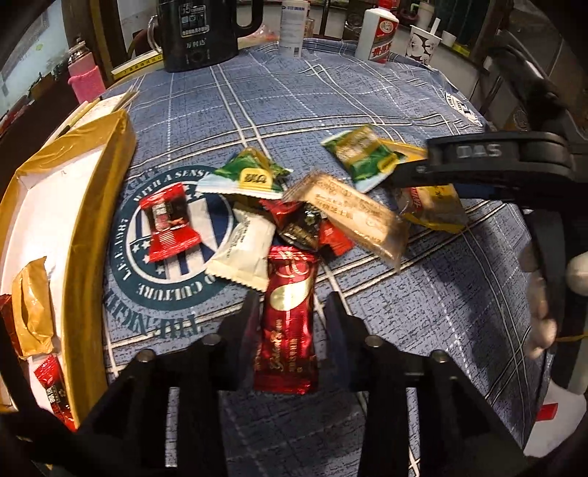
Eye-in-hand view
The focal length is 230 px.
the spot at pixel (437, 148) z distance from camera: 0.09 m
distance camera to the spot at pixel (322, 401): 0.10 m
real distance the long red snack packet at pixel (289, 323) to the spot at pixel (437, 148): 0.12 m
estimated depth of the long red snack packet at pixel (289, 323): 0.11 m
